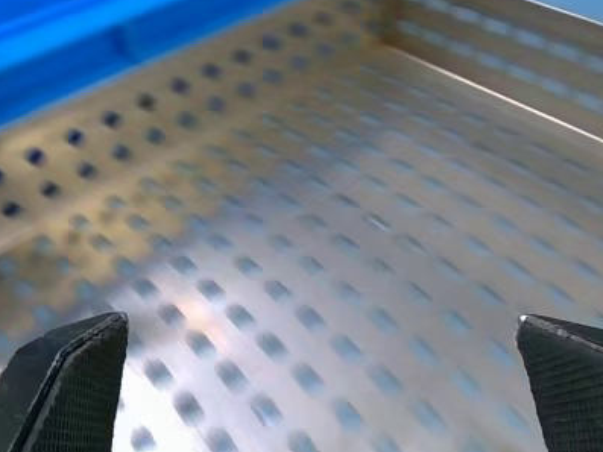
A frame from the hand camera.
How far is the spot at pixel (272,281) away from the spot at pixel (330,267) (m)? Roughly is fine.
0.02 m
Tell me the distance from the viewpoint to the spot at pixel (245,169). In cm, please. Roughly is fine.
23 cm
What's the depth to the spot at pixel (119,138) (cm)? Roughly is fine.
22 cm
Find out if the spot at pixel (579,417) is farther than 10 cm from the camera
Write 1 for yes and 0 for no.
0
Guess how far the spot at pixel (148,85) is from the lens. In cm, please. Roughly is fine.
21 cm
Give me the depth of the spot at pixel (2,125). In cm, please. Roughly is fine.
19 cm
